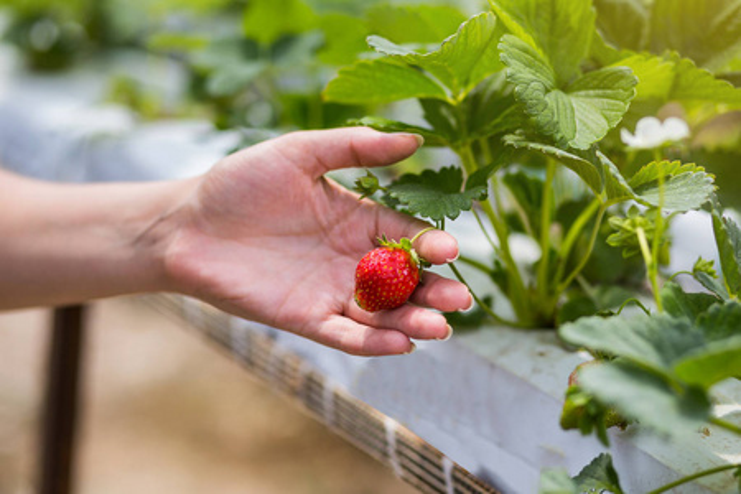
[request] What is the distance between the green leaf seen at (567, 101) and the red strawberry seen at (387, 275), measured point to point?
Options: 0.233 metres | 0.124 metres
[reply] 0.124 metres
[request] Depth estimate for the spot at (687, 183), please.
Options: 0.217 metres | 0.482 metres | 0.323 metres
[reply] 0.482 metres
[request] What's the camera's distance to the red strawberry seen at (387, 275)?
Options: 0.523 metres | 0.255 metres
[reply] 0.523 metres
